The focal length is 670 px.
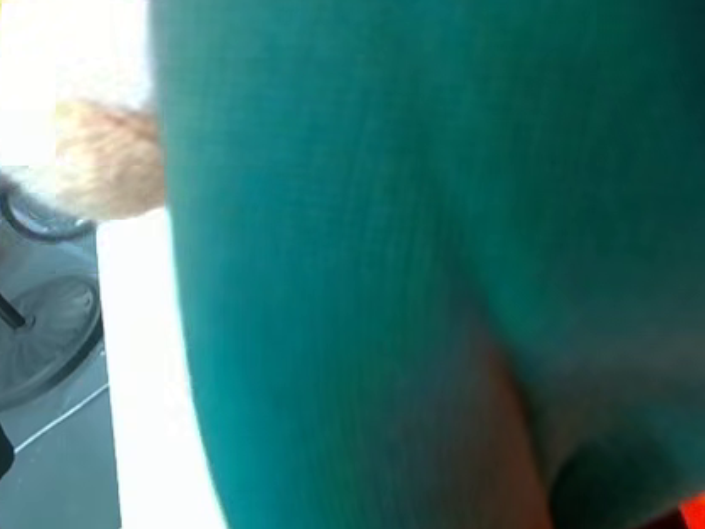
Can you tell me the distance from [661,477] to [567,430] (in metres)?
0.01

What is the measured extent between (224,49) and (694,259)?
0.142 ft

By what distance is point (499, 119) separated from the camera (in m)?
0.05

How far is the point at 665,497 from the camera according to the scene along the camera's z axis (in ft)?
0.20

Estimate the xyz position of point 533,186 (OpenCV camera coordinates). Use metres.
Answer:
(0.015, -0.006, 0.055)

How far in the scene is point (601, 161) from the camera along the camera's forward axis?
5.4 cm

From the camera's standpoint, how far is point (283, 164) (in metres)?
0.06

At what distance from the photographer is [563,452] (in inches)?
2.38

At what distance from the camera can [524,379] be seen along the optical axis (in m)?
0.06

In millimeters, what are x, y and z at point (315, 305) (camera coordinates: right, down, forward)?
(-3, 3, 55)

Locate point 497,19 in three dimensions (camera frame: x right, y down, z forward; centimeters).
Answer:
(1.2, -2.0, 5.3)

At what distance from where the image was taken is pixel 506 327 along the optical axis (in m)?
0.06

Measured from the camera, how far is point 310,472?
5.5 centimetres

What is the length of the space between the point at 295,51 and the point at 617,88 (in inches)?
1.05

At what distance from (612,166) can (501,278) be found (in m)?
0.01

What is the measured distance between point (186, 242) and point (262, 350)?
0.039ft

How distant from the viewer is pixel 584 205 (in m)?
0.06
